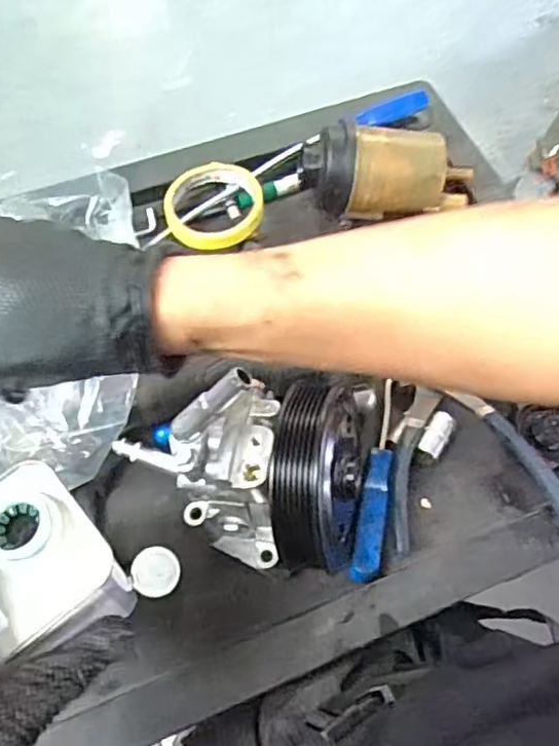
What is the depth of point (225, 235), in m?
0.568
